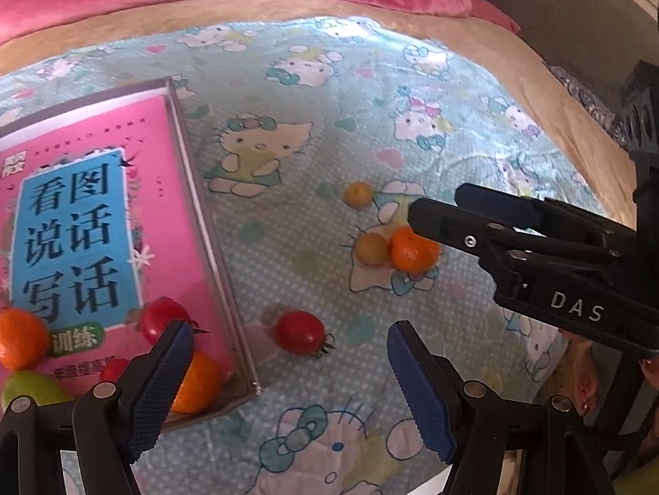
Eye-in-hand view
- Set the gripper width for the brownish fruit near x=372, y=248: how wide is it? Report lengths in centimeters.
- 2.8 centimeters.
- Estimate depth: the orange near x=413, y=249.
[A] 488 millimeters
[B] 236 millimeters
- B
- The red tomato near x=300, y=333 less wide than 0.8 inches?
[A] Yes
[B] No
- B
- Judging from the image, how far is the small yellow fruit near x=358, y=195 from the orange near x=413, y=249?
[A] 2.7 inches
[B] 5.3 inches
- A
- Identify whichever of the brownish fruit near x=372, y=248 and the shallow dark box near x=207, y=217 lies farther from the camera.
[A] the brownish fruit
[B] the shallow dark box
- A
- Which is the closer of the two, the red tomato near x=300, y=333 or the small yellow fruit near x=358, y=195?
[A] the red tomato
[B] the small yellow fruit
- A
